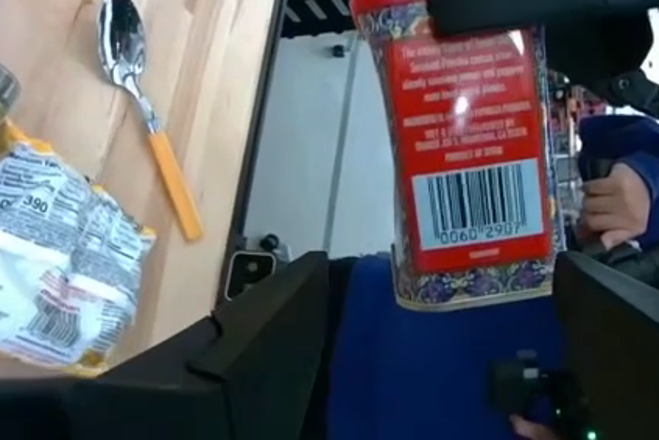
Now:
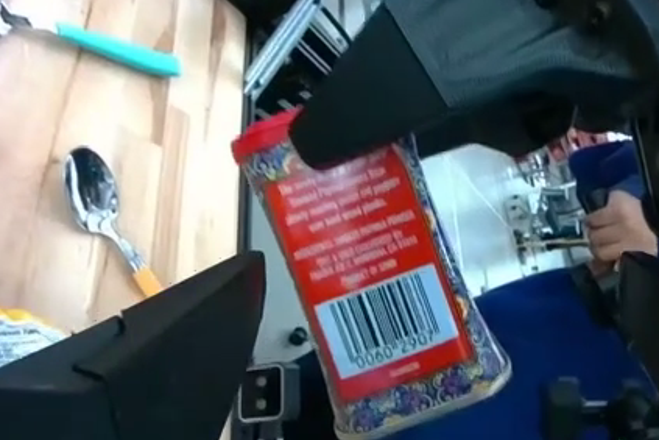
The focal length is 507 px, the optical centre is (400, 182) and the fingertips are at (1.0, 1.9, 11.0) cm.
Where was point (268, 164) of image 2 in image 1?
[395, 22]
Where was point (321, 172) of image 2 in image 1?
[448, 43]
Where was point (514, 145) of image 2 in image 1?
[589, 75]
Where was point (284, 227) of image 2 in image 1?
[398, 90]
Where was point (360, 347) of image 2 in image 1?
[448, 224]
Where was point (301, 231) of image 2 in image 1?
[415, 98]
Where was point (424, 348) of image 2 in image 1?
[507, 237]
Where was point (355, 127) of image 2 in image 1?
[504, 0]
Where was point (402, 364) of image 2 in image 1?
[484, 248]
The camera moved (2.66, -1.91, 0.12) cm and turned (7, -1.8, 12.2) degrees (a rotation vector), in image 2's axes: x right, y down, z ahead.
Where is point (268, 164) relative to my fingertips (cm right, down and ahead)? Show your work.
Same point in image 1: (395, 22)
Lens distortion: small
Without the rotation = (395, 22) rotated by (-7, 1.8, -12.2) degrees = (385, 90)
Parallax in x = 385 - 268 = 117 px
Pixels from centre = 385 - 400 = -15 px
Depth = (focal length × move right - pixels from centre × move ahead) / parallax = (507 × 2.66 - (-15) × 0.12) / 117 = (1348.62 - (-1.8)) / 117 = 1350.42 / 117 = 11.5 cm
Right of the camera = (x - centre x) × depth / focal length = (268 - 400) × 11.5 / 507 = -3.0 cm
Down from the camera = (y - centre y) × depth / focal length = (164 - 182) × 11.5 / 507 = -0.4 cm
Offset = (right, down, depth) - fingertips = (-3.0, -0.4, 11.5) - (1.0, 1.9, 11.0) = (-4.0, -2.3, 0.5) cm
Between the fingers? no
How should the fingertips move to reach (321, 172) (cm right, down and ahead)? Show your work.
Same point in image 1: (448, 43)
Lens distortion: small
Without the rotation = (448, 43) rotated by (-7, 1.8, -12.2) degrees = (439, 99)
Parallax in x = 439 - 321 = 118 px
Pixels from centre = 439 - 400 = 39 px
Depth = (focal length × move right - pixels from centre × move ahead) / parallax = (507 × 2.66 - 39 × 0.12) / 118 = (1348.62 - 4.68) / 118 = 1343.94 / 118 = 11.4 cm
Right of the camera = (x - centre x) × depth / focal length = (321 - 400) × 11.4 / 507 = -1.8 cm
Down from the camera = (y - centre y) × depth / focal length = (172 - 182) × 11.4 / 507 = -0.2 cm
Offset = (right, down, depth) - fingertips = (-1.8, -0.2, 11.4) - (1.0, 1.9, 11.0) = (-2.8, -2.1, 0.4) cm
Between the fingers? no
